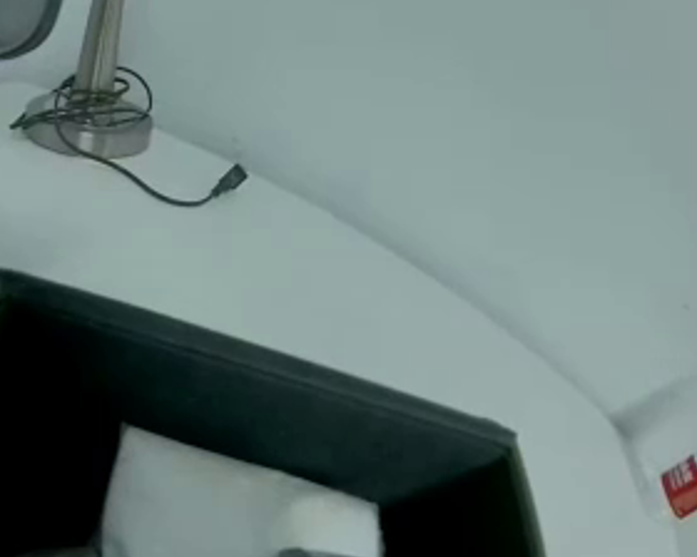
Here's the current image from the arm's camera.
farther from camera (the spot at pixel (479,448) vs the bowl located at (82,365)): not in frame
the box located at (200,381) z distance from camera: 10.5 cm
